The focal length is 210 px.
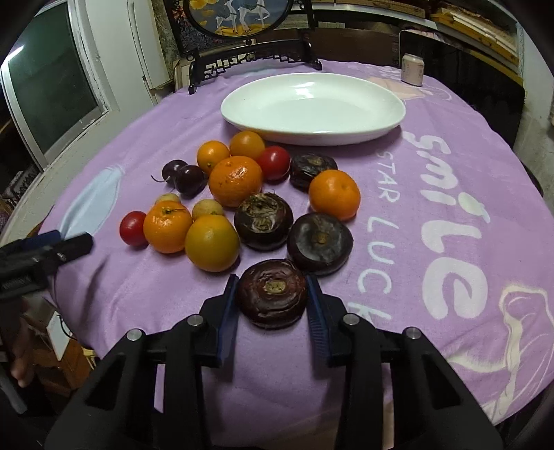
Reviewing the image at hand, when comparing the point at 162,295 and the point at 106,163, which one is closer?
the point at 162,295

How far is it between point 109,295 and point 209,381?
0.354 ft

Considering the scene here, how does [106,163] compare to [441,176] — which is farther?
[106,163]

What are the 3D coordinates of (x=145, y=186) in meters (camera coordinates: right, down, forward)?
(-0.152, -0.047, 0.214)

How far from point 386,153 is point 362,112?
99mm

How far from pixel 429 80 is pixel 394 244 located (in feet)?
2.268

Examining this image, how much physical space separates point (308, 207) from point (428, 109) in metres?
0.342

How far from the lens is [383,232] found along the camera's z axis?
143 mm

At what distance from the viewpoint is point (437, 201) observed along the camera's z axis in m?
0.152

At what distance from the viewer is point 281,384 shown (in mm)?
88

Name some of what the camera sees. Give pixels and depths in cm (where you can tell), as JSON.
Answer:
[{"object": "empty white oval dish", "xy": [388, 100], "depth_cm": 24.2}, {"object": "dark brown water chestnut", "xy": [272, 292]}, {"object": "purple tablecloth", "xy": [432, 242], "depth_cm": 13.0}]

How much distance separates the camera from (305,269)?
123 millimetres

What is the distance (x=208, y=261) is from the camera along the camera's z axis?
124 millimetres

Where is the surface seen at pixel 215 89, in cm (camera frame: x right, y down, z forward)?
(-13.7, -31.4, 40.4)

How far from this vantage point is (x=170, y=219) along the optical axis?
137 mm

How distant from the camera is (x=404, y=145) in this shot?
208mm

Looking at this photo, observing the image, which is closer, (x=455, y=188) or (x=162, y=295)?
(x=162, y=295)

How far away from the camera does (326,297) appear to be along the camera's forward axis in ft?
0.311
